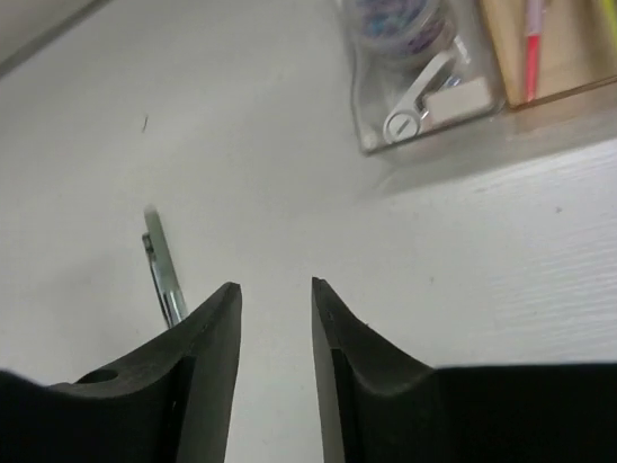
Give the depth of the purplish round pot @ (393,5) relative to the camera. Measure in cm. Around 26.9 cm.
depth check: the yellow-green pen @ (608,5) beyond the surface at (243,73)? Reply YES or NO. NO.
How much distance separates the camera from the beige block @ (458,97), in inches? About 8.7 in.
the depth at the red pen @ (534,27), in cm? About 27.9 cm from the camera.
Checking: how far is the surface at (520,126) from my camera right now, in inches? It's 11.2 in away.
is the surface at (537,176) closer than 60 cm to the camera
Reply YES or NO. YES.
